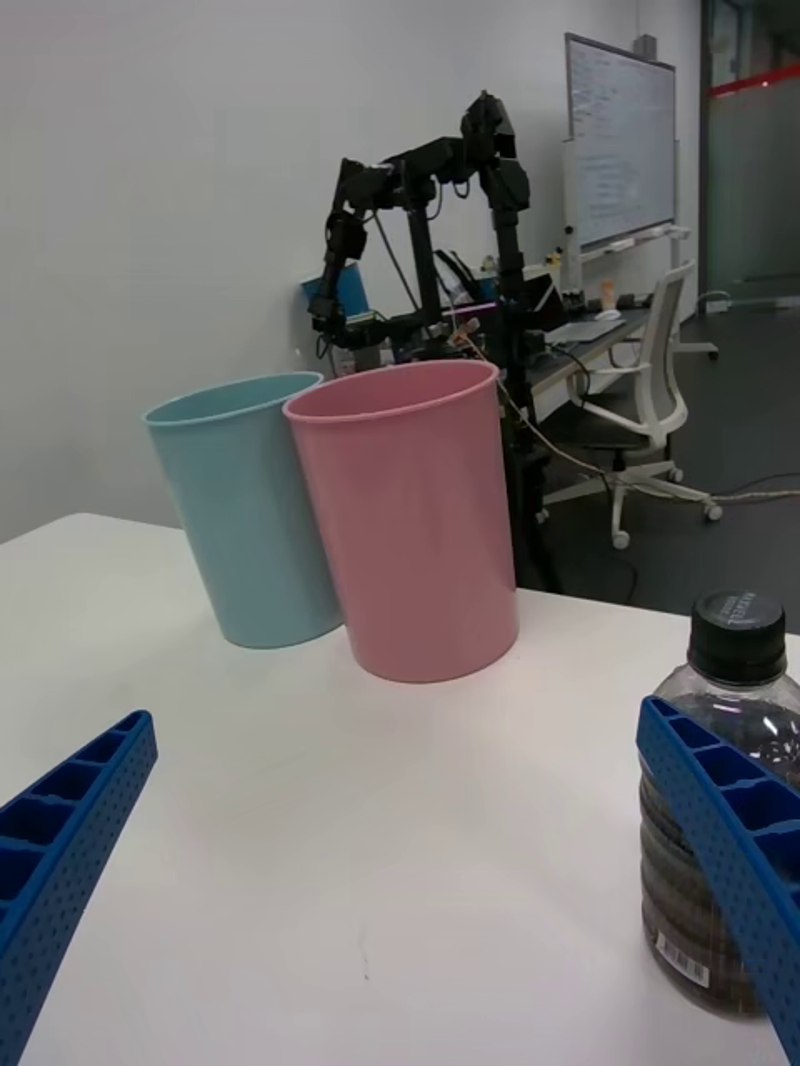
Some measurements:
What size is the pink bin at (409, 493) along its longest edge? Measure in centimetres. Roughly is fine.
about 27 cm

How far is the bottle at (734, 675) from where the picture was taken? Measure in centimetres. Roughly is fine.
about 22 cm

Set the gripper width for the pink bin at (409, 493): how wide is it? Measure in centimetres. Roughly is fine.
about 14 cm

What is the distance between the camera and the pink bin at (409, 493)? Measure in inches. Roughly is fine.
about 18 in

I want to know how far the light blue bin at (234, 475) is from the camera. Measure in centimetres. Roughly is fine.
about 53 cm

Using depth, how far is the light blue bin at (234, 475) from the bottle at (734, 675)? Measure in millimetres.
about 407 mm

